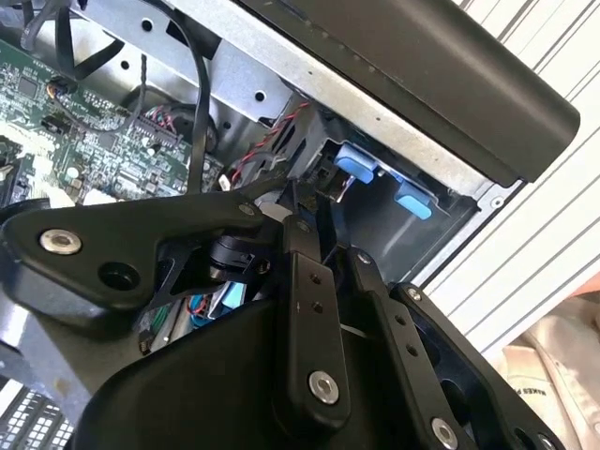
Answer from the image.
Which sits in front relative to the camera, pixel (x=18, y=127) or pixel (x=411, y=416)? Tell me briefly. Pixel (x=411, y=416), by the look of it.
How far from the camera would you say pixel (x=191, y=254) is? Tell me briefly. That's 4.0 inches.
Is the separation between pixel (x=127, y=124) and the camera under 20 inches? yes
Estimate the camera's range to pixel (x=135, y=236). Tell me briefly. Estimated at 3.0 inches.
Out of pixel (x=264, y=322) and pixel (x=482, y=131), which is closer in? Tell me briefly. The nearer one is pixel (x=264, y=322).
